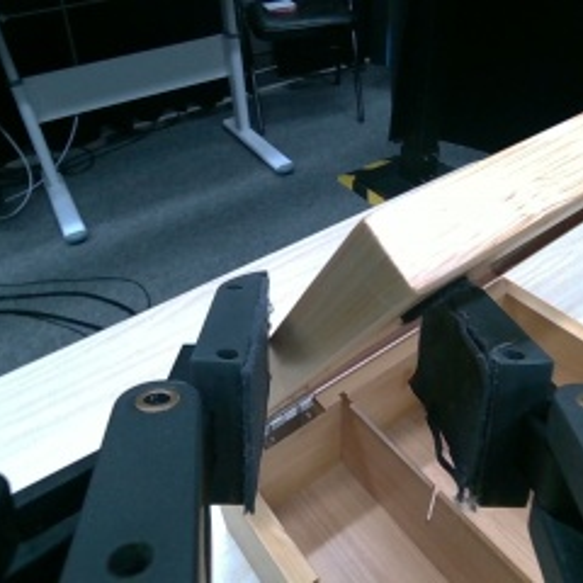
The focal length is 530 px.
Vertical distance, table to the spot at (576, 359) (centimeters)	6.4
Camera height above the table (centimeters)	30.6
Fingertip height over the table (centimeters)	22.7
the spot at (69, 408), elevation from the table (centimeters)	0.0
